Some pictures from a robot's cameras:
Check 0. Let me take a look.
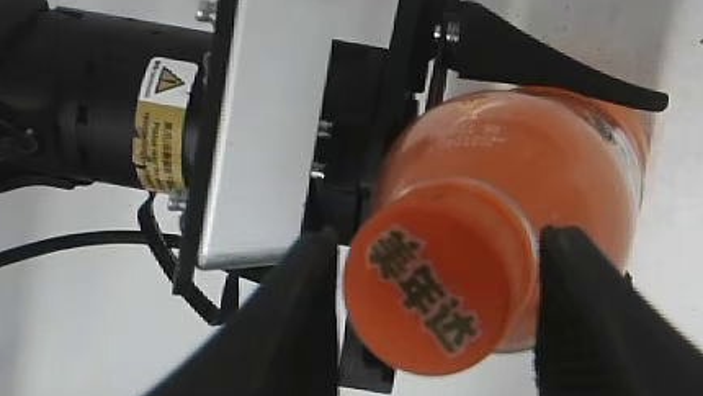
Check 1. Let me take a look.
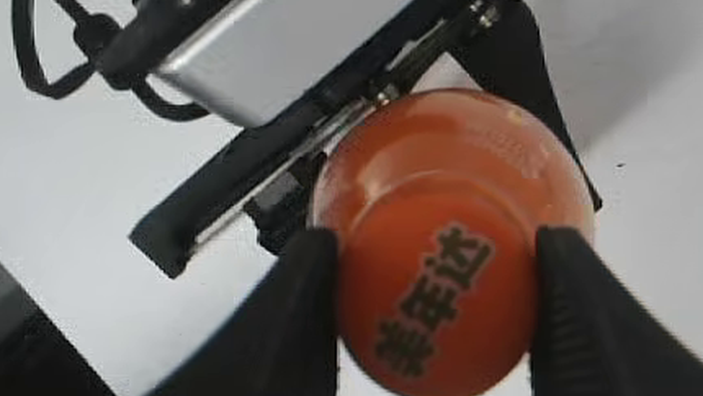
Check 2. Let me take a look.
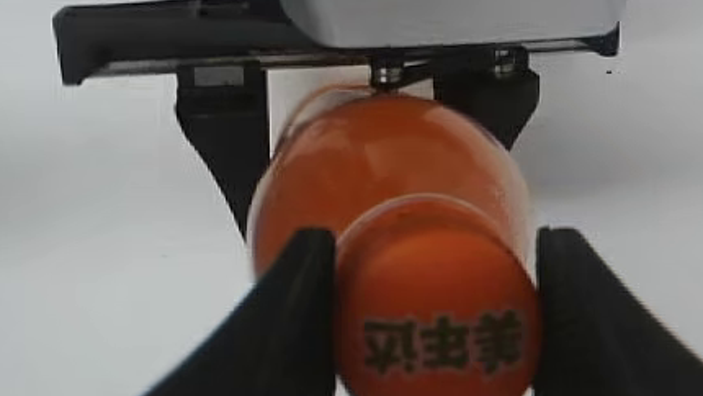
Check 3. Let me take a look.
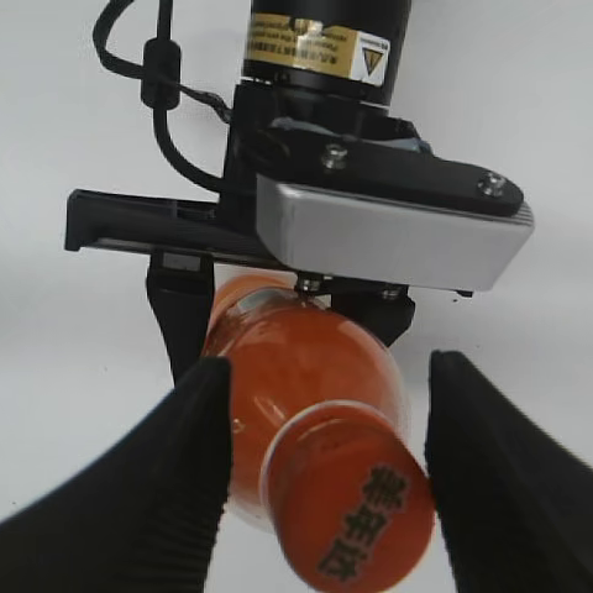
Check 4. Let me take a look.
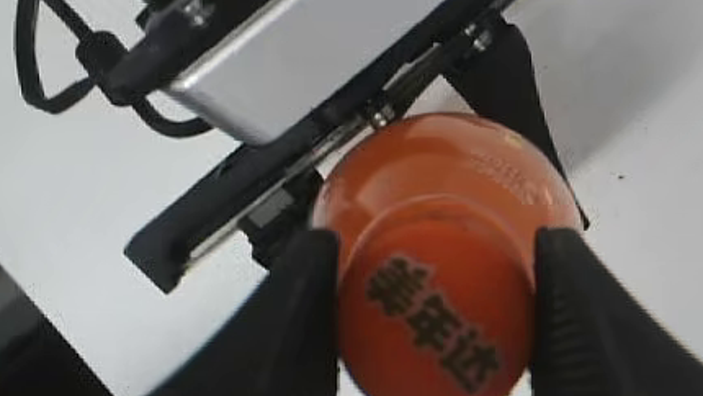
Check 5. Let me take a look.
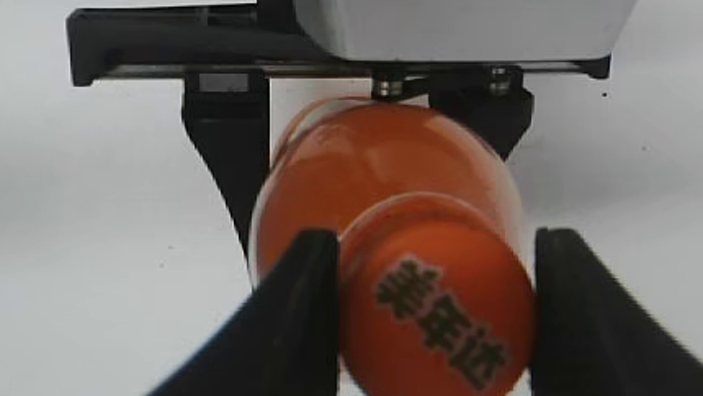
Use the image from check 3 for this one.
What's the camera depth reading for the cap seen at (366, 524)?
107 millimeters
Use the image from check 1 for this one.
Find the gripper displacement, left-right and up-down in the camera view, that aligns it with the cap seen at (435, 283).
1 millimeter to the left; 10 millimeters up
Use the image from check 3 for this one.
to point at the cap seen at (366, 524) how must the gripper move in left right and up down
6 millimeters to the right; 11 millimeters down
